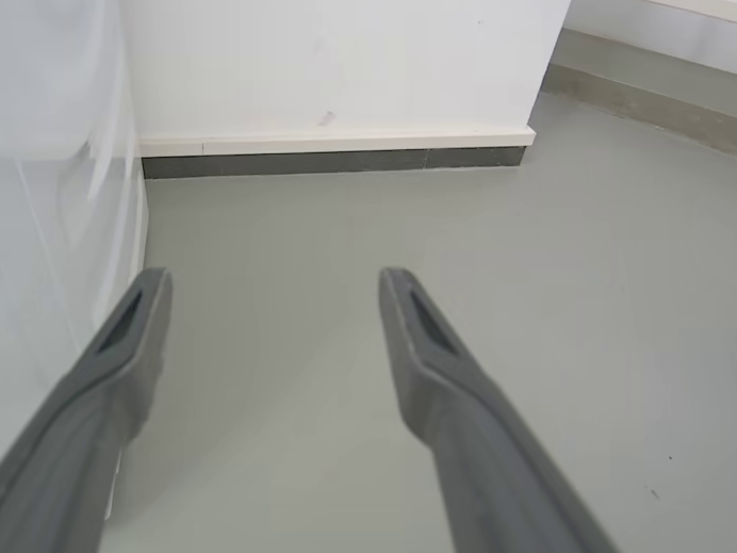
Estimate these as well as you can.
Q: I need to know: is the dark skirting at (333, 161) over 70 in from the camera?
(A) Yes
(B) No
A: B
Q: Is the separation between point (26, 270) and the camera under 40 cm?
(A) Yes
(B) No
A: A
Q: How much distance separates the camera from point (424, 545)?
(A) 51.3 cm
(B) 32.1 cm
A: A
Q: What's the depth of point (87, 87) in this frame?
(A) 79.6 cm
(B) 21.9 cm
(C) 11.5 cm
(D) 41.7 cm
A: D
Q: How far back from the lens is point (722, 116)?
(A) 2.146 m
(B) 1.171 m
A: B
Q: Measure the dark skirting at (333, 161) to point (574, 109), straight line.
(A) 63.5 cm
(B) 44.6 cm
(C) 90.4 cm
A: A
